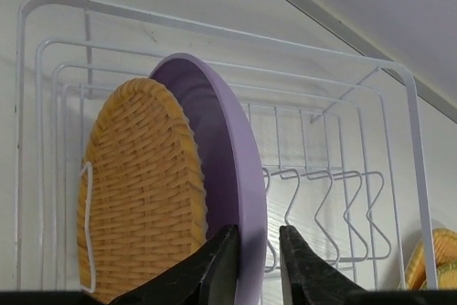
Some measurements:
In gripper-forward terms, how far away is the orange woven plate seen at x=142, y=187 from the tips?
About 52mm along the axis.
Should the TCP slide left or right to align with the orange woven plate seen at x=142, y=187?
Left, judging by the image.
